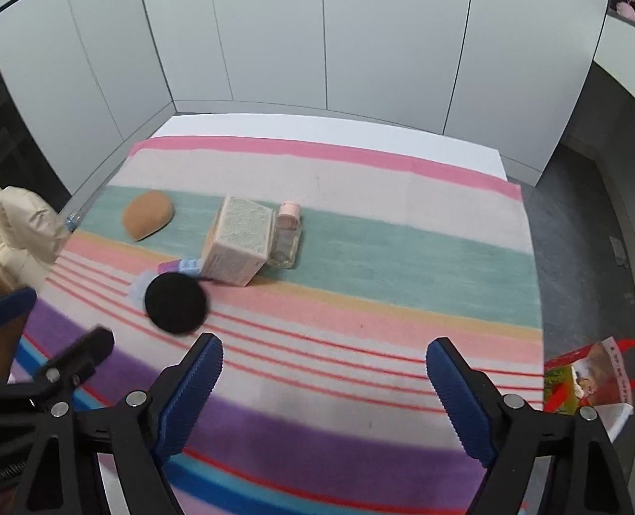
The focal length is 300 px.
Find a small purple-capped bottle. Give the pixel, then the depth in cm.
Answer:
[186,265], 24.3 cm

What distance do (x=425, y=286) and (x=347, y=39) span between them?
3.137 ft

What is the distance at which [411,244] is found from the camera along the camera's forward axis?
267 mm

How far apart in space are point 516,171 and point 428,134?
0.863 metres

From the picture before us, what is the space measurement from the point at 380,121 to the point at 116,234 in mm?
1024

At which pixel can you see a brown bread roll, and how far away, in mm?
(148,215), 290 mm

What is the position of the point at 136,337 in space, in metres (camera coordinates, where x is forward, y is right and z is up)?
(0.225, -0.164, -0.072)

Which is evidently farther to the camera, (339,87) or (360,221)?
(339,87)

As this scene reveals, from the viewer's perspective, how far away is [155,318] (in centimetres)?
21.5

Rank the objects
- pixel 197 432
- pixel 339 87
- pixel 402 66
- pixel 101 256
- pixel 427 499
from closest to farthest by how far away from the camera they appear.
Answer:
pixel 427 499 → pixel 197 432 → pixel 101 256 → pixel 402 66 → pixel 339 87

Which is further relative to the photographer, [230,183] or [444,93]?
[444,93]

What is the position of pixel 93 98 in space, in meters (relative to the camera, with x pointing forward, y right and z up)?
(0.863, -0.969, 0.689)

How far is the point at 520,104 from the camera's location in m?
0.723

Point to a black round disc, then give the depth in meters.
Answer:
(175, 302), 0.220 meters

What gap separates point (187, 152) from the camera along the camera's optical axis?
370 millimetres

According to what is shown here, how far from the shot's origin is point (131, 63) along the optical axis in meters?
0.956

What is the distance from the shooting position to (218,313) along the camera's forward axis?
9.33 inches

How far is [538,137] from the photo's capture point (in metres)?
0.776

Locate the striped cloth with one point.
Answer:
(369, 302)

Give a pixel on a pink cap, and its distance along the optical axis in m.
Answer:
(289, 209), 0.267 m

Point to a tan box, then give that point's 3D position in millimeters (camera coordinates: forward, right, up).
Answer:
[239, 247], at (206, -56, 7)

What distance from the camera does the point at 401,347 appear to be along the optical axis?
215mm

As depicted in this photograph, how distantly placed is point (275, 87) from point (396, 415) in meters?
1.234
